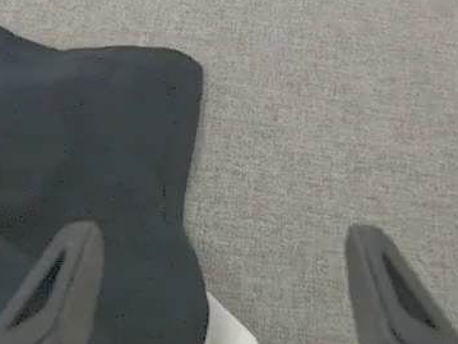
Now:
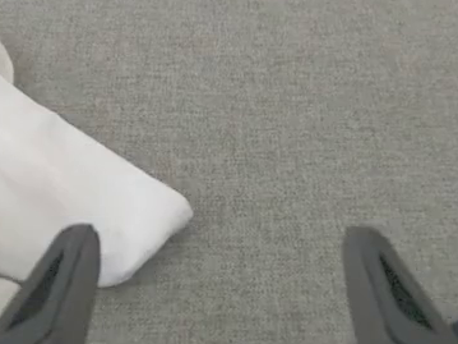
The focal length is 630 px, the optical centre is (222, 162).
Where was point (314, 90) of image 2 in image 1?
[390, 206]
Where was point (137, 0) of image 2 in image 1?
[221, 67]
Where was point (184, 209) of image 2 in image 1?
out of view
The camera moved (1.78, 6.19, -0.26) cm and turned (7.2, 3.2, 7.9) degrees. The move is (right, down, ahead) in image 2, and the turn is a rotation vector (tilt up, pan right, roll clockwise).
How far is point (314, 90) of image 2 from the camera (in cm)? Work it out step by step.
In image 1: (390, 206)
Lens distortion: small
With the camera's turn undone = (390, 206) rotated by (-7.2, -3.2, -7.9) degrees = (365, 264)
Disparity in y = 264 - 90 = 174 px
Pixels from centre = 264 - 162 = 102 px
Depth = (focal length * move down - pixels from centre * move ahead) / disparity = (630 * 6.19 - 102 * (-0.26)) / 174 = (3899.7 - (-26.52)) / 174 = 3926.22 / 174 = 22.6 cm
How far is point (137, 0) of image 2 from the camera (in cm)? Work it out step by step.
In image 1: (221, 67)
Lens distortion: small
With the camera's turn undone = (221, 67) rotated by (-7.2, -3.2, -7.9) degrees = (179, 150)
Disparity in y = 150 - 0 = 150 px
Pixels from centre = 150 - 162 = -12 px
Depth = (focal length * move down - pixels from centre * move ahead) / disparity = (630 * 6.19 - (-12) * (-0.26)) / 150 = (3899.7 - 3.12) / 150 = 3896.58 / 150 = 26.0 cm
